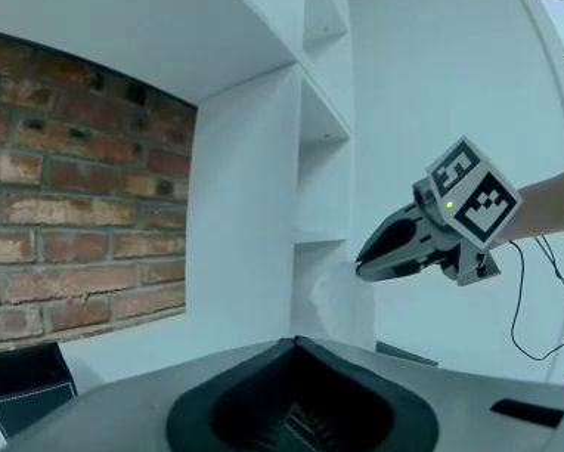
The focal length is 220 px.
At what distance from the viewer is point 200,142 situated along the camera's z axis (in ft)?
1.26

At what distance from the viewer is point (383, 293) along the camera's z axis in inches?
28.97

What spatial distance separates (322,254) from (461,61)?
35.55 inches

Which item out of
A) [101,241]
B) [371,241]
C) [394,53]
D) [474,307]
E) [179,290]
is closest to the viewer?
[371,241]

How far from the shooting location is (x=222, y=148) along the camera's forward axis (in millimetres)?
353

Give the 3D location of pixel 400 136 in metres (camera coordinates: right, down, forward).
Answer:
(0.432, -0.327, 0.725)

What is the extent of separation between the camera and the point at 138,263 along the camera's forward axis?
0.39m

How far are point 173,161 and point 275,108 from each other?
0.893ft

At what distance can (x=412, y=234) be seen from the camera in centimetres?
24.6

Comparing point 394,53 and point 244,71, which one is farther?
point 394,53

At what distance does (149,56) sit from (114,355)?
466 millimetres

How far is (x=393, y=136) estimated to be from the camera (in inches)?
29.14

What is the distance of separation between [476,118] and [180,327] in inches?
41.19

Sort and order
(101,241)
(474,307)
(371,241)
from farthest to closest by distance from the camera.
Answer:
(474,307) > (101,241) > (371,241)

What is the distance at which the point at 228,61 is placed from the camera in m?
0.28

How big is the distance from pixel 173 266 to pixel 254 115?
0.35 meters

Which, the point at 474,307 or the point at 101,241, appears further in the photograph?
the point at 474,307

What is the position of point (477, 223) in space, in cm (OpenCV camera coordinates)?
(17.9, -0.2, 16.5)

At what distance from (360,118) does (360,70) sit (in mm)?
238

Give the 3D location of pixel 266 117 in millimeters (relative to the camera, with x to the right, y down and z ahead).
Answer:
(-23, -159, 306)

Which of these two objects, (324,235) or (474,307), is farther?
(474,307)

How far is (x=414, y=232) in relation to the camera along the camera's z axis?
239 mm

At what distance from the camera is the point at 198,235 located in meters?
0.38
